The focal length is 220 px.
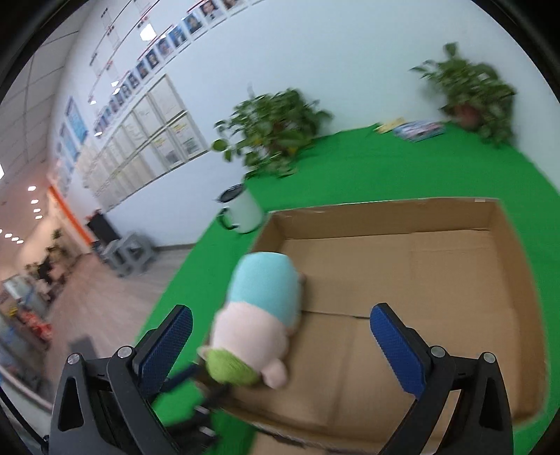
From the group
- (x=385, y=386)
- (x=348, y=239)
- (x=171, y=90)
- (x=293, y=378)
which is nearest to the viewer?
(x=385, y=386)

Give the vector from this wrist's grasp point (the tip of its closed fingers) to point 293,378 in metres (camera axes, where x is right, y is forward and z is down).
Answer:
(0.016, 0.089, 0.126)

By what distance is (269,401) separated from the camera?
204 millimetres

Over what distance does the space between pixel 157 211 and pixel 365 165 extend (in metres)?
2.185

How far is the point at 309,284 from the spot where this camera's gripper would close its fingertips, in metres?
0.194

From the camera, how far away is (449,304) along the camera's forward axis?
19.5 centimetres

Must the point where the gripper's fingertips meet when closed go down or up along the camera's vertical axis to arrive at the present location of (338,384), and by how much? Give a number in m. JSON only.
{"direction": "down", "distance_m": 0.122}

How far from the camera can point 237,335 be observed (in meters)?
0.212

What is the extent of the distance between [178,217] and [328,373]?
2086 millimetres

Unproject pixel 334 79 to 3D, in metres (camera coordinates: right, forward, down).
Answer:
(0.257, 0.764, -0.761)

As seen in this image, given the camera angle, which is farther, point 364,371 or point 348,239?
point 348,239

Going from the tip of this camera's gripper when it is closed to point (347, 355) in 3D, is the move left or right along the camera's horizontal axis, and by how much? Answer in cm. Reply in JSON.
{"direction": "right", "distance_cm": 7.8}

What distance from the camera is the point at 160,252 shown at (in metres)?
2.442

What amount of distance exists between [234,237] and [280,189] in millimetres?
206

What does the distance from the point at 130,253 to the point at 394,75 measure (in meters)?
3.215

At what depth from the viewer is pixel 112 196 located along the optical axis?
2.232 meters

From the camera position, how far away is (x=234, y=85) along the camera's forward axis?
3.051 ft

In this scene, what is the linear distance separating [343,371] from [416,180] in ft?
1.370

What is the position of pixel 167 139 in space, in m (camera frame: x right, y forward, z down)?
(-0.850, 1.328, -0.781)

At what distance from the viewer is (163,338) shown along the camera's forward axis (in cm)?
7.7

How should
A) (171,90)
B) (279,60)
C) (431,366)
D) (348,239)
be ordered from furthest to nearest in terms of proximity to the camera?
(171,90) → (279,60) → (348,239) → (431,366)

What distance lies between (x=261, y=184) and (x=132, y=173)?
1883 mm

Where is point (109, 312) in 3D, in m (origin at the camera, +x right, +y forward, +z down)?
(-2.129, 1.947, 0.879)

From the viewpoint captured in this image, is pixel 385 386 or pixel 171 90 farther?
pixel 171 90

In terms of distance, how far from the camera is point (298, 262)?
0.357 m

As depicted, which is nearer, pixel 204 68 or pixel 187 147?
pixel 204 68

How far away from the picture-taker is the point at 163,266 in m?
2.150
